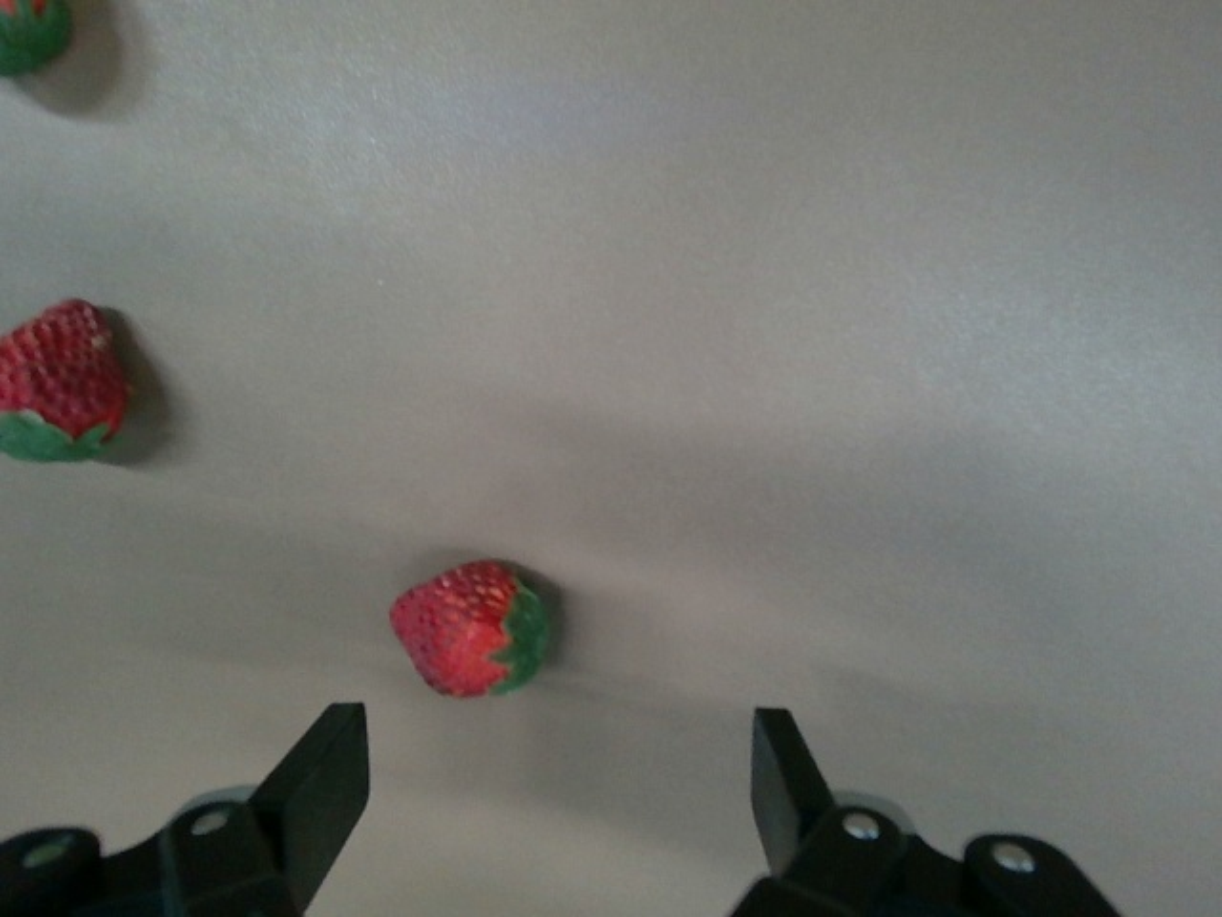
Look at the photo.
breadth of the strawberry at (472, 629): 3.3 centimeters
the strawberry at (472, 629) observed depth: 17.0 centimeters
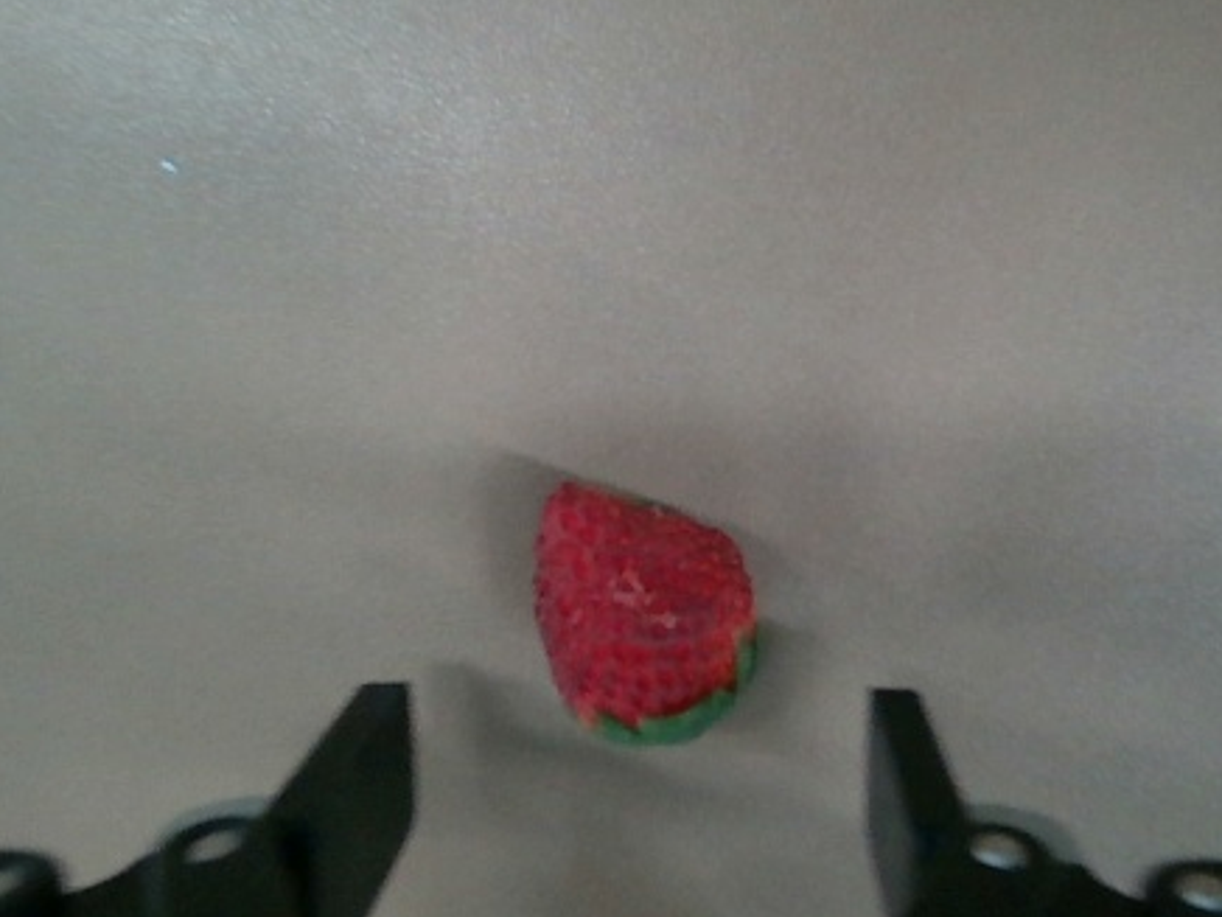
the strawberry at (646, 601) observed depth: 14.8 centimeters
